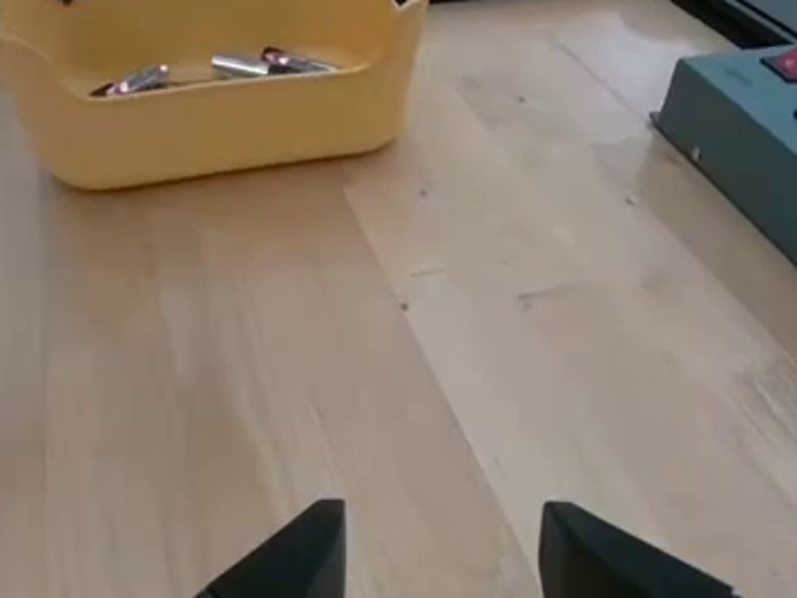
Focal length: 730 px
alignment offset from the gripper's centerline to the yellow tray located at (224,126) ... left: 3.2 inches; up: 2.3 inches
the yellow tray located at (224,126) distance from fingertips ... 10.6 inches
